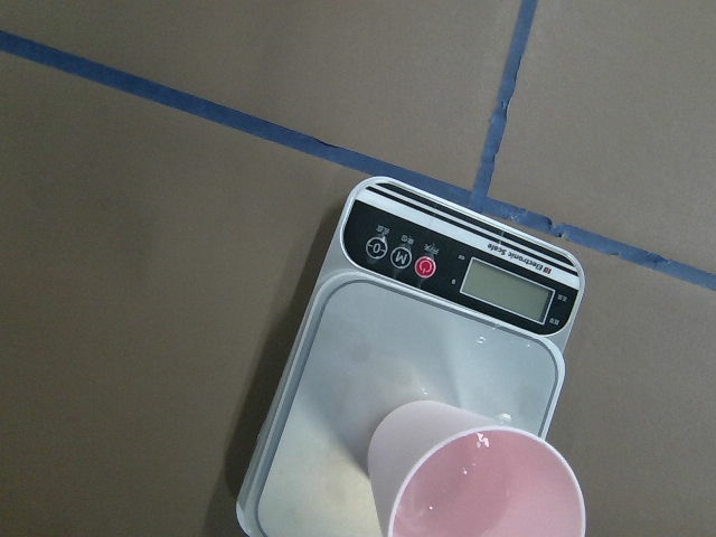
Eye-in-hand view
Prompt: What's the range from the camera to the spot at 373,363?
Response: 27.1 cm

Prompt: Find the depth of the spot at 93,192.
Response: 27.5 cm

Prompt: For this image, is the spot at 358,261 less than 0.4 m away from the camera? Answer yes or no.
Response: yes

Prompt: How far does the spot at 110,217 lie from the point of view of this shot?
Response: 27.6 cm

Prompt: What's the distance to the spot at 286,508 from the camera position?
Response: 26.5 cm

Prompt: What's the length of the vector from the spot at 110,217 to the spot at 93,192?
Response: 1.5 cm

